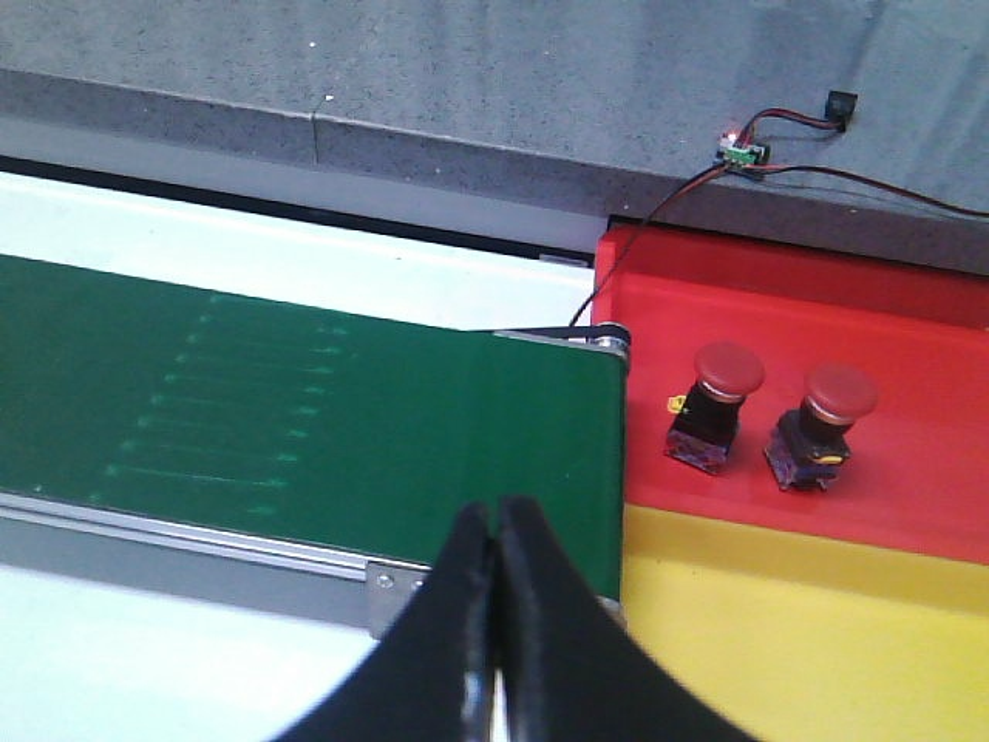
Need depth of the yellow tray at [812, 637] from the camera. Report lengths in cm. Somewhere near 39.1 cm.
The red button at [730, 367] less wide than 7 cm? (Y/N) Y
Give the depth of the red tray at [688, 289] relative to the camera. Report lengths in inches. About 23.0 in.
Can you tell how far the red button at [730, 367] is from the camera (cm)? Its depth is about 41.8 cm.
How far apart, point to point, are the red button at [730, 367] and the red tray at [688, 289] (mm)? Just about 176 mm.
